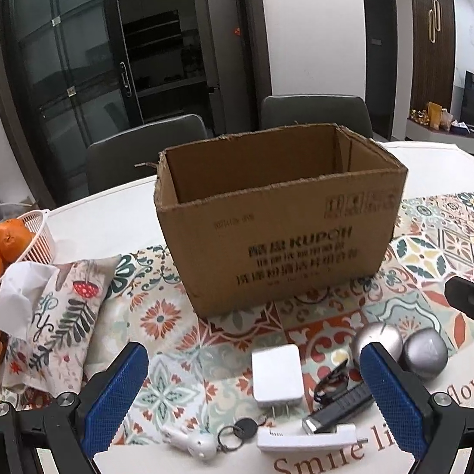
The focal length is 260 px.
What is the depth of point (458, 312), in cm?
25.5
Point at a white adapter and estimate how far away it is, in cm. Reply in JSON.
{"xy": [306, 438], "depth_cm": 15.8}
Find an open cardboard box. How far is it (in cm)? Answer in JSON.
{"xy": [278, 232], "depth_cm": 22.3}
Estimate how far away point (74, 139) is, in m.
1.157
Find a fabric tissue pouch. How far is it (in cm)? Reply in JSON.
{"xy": [55, 305], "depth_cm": 24.6}
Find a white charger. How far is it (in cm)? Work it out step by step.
Pixel: (276, 378)
Edge pixels: (252, 378), (302, 373)
Size in pixels = √((302 - 252)² + (378 - 373)²) = 50 px
Actual size ≈ 4.4 cm
Depth = focal length · actual size / size in pixels = 260 · 4.4 / 50 = 22.9 cm
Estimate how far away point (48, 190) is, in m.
1.286
